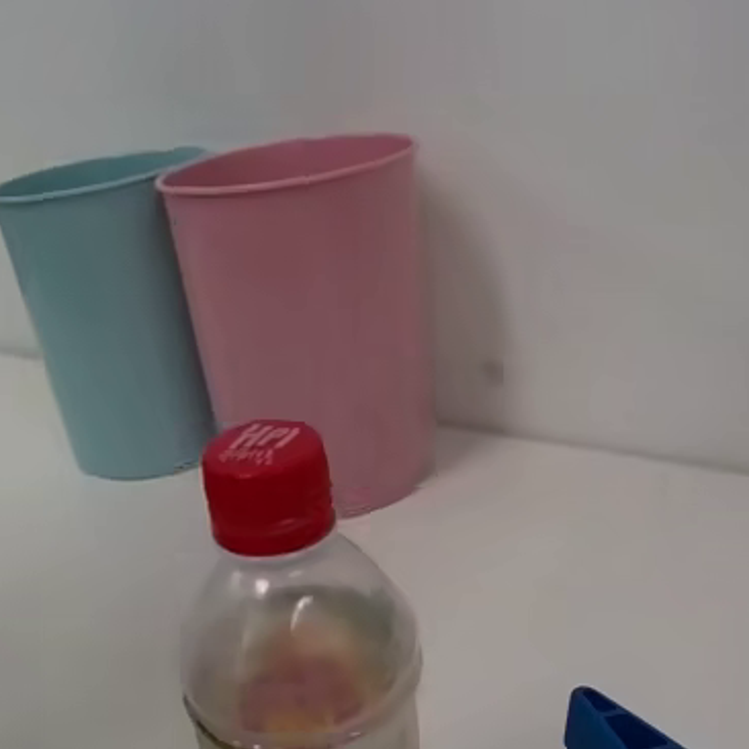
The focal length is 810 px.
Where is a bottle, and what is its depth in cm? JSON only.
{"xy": [307, 735], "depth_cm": 20.0}
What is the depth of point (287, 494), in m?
0.186
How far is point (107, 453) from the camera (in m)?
0.621
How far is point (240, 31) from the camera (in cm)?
56.5
